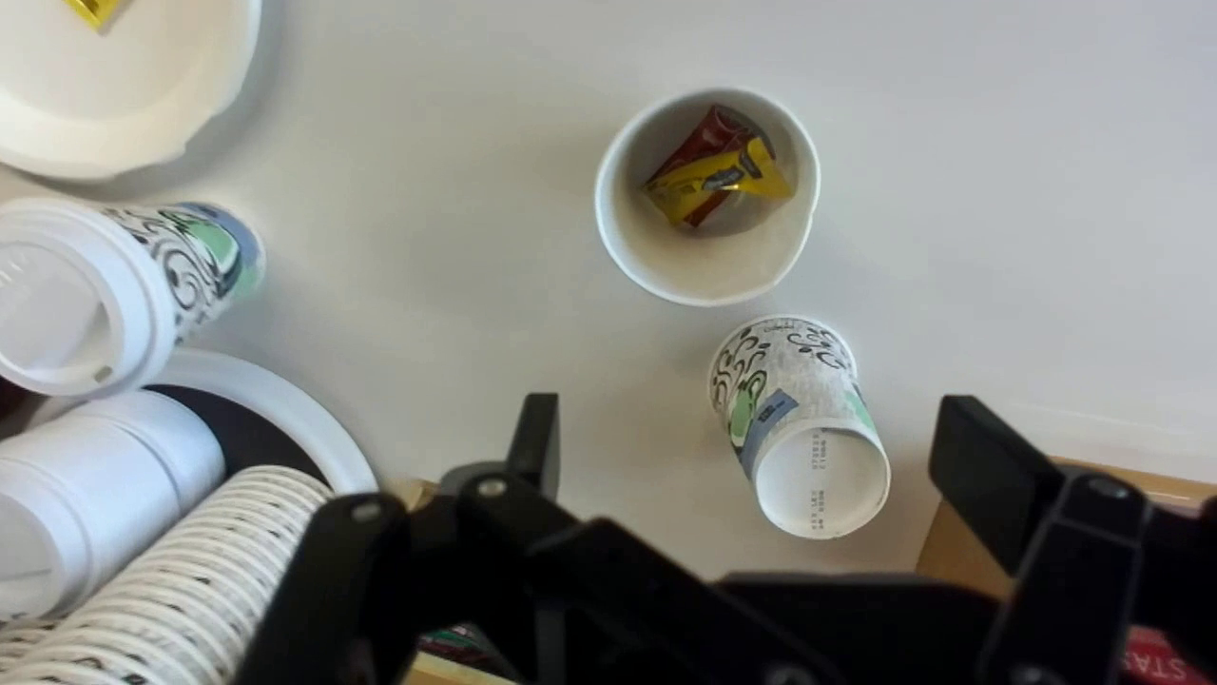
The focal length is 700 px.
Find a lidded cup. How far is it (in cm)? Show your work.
Location: (134, 286)
Opposite edges: (132, 206), (132, 387)
Size in the image = 387 - 206 = 181 px
Physical size ≈ 8.5 cm
Depth = focal length · physical size / size in the image = 700 · 8.5 / 181 = 32.9 cm
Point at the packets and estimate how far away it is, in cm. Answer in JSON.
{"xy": [718, 181], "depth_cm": 31.0}
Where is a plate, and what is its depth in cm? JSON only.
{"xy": [163, 87], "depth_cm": 37.4}
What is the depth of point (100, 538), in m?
0.336
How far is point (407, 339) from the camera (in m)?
0.425
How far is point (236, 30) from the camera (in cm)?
35.2
